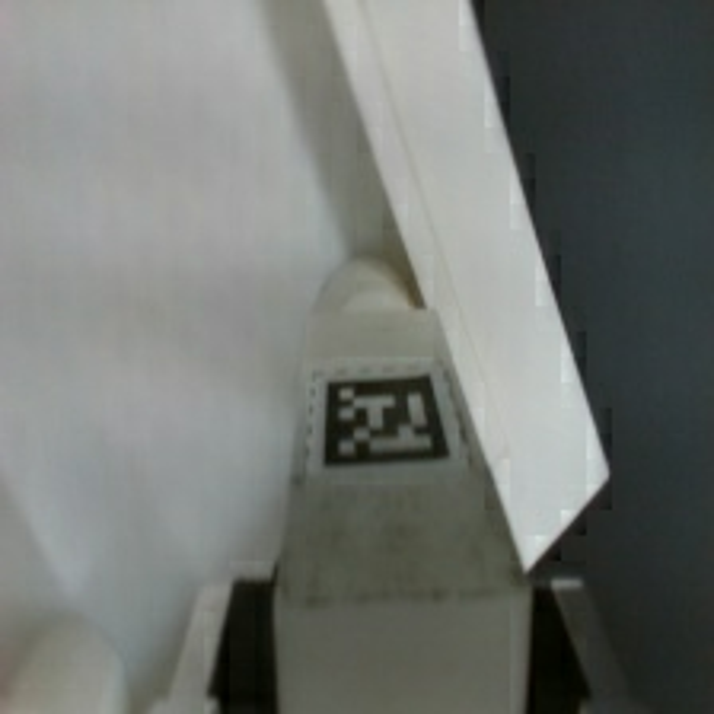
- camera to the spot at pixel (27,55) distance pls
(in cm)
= 13.4
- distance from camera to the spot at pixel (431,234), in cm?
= 12.1
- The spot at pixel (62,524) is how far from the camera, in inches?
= 6.1
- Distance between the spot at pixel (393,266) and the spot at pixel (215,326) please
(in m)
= 0.053
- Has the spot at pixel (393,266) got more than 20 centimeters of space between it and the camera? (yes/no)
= no
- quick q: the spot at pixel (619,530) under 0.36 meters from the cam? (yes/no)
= yes
